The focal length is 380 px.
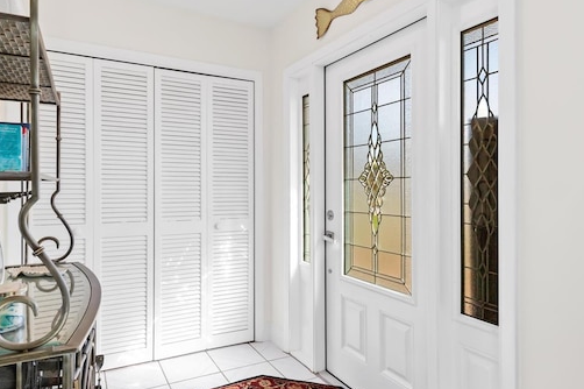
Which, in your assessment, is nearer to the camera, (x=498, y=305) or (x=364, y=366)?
(x=498, y=305)

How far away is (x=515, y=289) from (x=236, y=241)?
2083 millimetres

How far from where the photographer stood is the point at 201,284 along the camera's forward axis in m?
2.93

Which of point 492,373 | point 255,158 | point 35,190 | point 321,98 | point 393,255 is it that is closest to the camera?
point 35,190

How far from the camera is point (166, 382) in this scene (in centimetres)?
248

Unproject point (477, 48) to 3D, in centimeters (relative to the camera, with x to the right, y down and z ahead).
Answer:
(80, -64, 166)

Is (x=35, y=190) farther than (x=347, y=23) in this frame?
No

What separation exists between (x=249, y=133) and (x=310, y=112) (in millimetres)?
667

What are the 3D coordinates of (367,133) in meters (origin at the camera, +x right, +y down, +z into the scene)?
(0.45, -0.37, 2.31)

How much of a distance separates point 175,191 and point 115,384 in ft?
4.39

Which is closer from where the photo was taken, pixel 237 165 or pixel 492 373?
pixel 492 373

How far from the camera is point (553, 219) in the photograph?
1.32 m

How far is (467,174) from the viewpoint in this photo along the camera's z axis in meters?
1.73

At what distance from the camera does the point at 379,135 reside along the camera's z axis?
2215 mm

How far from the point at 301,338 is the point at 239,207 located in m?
1.12

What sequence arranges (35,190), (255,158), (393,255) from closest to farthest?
(35,190), (393,255), (255,158)

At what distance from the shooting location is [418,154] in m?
1.91

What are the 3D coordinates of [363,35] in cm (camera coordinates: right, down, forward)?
(40, -90, 213)

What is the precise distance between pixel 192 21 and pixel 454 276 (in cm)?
251

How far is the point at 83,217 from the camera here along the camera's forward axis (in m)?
2.49

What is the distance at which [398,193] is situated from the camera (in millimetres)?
2089

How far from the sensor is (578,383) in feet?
4.18

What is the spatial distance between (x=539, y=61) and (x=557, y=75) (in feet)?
0.28
